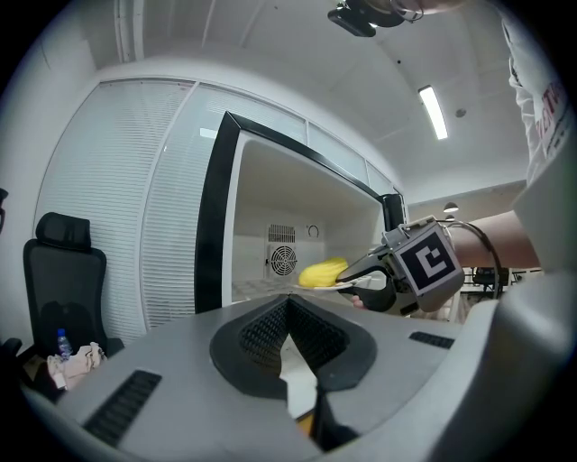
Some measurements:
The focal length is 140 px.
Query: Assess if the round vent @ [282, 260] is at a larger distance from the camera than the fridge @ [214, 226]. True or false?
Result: True.
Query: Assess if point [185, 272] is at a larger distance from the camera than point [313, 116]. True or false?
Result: False.
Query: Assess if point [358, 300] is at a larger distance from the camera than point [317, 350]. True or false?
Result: True.
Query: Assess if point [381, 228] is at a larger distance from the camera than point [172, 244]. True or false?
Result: False.
